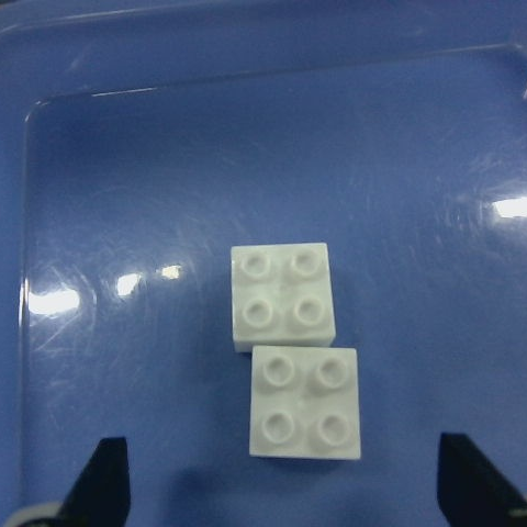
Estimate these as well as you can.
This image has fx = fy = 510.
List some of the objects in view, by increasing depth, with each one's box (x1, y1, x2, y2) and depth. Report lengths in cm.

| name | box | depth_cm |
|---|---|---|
| white toy brick | [249, 346, 361, 460] | 15.5 |
| white toy brick | [231, 243, 336, 351] | 16.5 |

